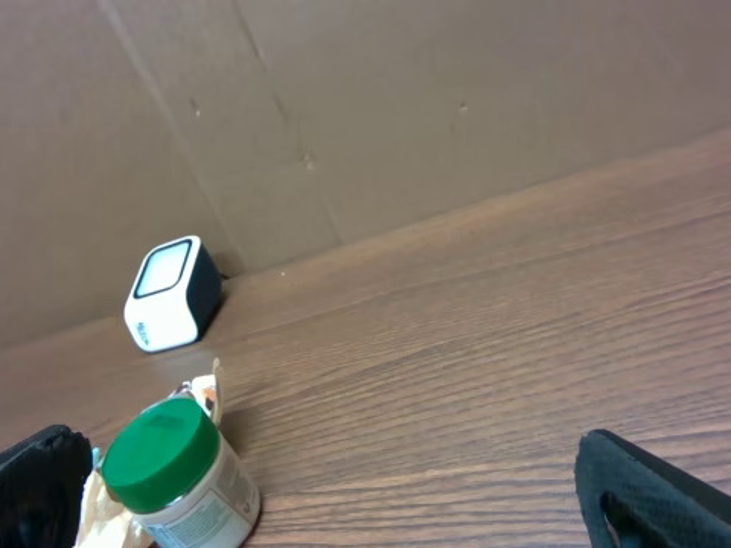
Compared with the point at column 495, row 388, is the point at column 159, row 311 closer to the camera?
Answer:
no
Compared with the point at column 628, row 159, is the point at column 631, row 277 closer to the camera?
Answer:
yes
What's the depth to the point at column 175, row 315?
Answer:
55.0 cm
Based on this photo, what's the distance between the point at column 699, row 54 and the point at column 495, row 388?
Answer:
42.4 cm
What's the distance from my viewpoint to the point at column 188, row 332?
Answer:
55.9 cm
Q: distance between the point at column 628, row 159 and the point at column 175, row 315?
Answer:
53.8 cm
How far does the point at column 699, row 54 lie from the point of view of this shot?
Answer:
50.9 cm
